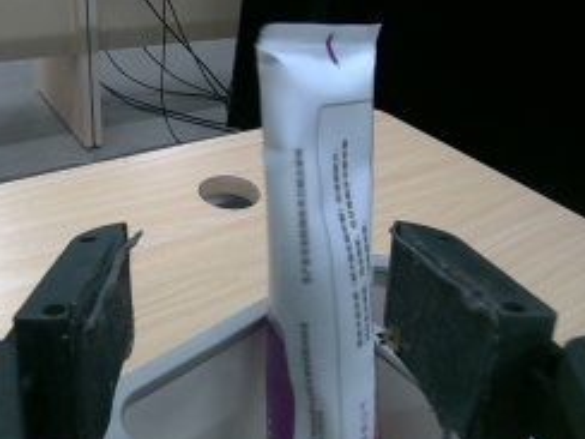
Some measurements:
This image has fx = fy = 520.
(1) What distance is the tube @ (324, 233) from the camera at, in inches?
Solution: around 4 inches
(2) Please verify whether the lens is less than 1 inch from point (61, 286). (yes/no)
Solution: no
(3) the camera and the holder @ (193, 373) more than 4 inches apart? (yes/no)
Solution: yes
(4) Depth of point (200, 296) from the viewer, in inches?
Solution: around 12 inches
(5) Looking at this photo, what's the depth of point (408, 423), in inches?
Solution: around 6 inches
